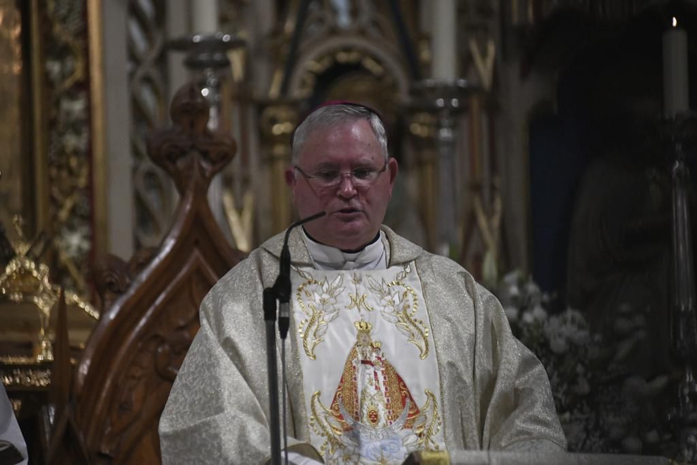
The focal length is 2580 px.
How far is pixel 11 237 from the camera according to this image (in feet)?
30.6

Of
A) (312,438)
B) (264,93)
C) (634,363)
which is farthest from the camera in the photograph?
(264,93)

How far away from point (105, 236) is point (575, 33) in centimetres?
258

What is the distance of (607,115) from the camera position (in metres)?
8.81

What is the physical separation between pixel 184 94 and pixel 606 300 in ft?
5.15

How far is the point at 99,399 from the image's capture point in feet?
25.3

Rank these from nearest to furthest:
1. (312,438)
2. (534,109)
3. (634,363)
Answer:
(312,438) < (634,363) < (534,109)

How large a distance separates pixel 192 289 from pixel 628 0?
5.43 ft

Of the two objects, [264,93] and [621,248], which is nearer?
[621,248]

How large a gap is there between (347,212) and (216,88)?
2767 mm

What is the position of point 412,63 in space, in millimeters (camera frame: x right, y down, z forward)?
(311, -826, 12648)

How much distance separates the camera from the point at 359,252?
7.23 metres

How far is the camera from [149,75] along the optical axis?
11773 millimetres

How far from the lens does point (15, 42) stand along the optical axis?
1063cm

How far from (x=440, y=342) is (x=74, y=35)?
173 inches

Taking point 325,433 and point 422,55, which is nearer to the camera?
point 325,433

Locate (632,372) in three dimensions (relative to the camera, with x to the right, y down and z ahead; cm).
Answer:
(90, 44, 822)

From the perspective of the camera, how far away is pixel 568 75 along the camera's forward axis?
30.9 ft

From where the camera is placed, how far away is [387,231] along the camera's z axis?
749cm

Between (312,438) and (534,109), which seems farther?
(534,109)

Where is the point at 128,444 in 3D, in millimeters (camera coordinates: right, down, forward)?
(-661, 635, 7754)

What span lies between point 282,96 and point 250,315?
5772mm

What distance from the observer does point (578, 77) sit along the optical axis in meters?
9.26
